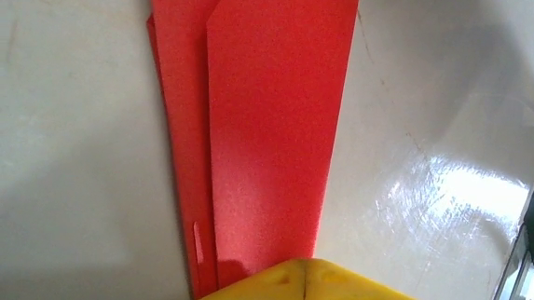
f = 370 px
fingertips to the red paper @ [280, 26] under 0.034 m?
No.
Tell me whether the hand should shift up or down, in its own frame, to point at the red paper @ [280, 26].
Up.
